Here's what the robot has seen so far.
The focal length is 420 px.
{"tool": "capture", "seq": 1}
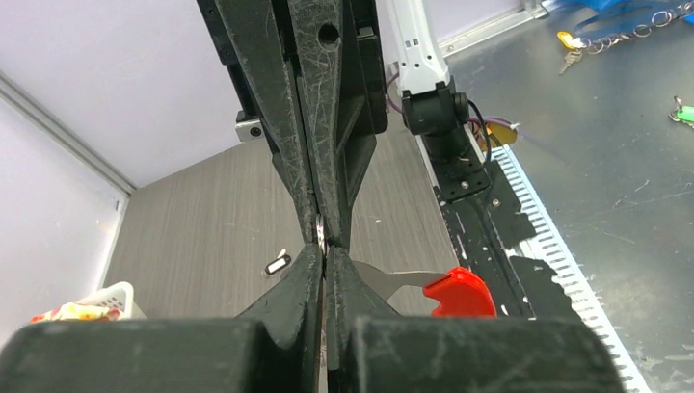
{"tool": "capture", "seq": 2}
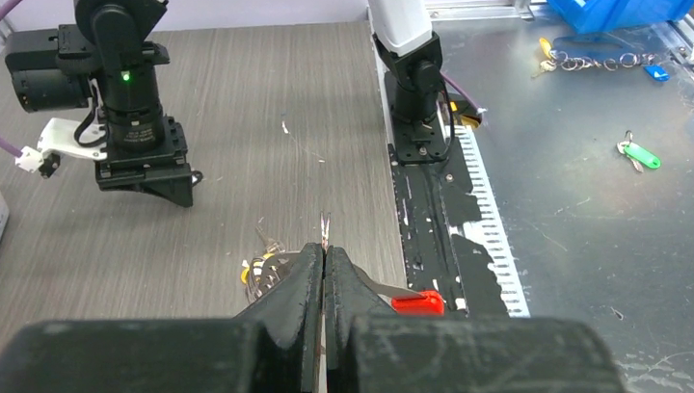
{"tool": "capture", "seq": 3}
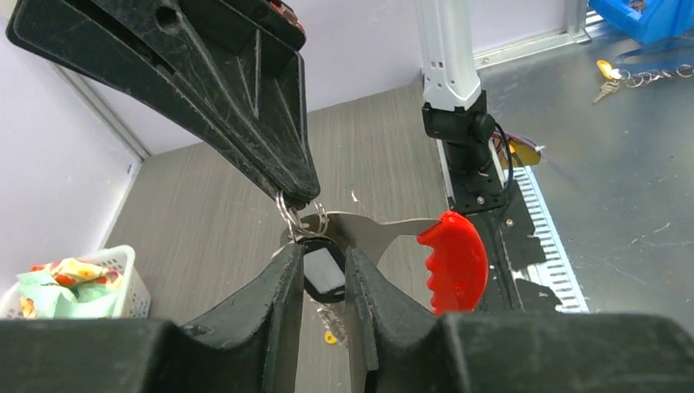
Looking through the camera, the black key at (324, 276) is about 7 inches away.
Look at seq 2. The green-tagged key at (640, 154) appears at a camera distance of 23 inches.
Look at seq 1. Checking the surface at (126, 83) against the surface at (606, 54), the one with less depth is the surface at (606, 54).
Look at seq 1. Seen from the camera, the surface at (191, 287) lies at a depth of 29 inches.
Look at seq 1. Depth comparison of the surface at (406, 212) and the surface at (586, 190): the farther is the surface at (406, 212).
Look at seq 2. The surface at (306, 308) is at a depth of 3 inches.
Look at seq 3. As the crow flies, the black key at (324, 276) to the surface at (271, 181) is 2 inches.
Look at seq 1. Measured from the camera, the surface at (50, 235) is 32 inches away.
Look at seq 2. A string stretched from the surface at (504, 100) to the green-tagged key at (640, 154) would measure 8 inches.
